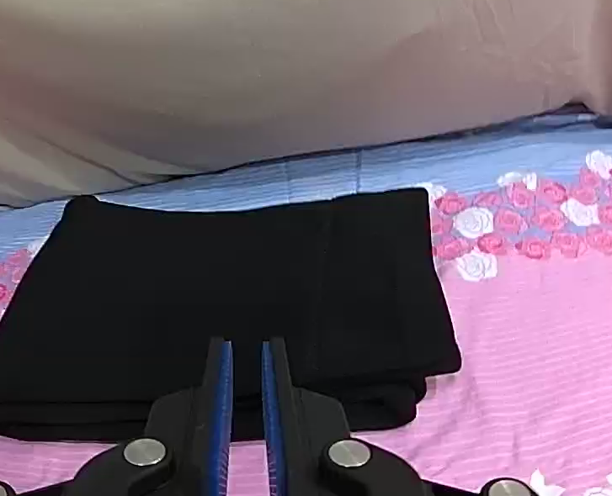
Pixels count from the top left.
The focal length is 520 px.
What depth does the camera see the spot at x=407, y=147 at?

About 51.1 centimeters.

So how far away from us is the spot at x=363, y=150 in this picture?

Somewhere near 51.7 centimeters.

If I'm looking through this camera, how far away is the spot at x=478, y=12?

Depth: 37.0 centimeters.

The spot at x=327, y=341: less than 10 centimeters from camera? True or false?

false

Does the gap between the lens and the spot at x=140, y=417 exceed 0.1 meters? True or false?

true

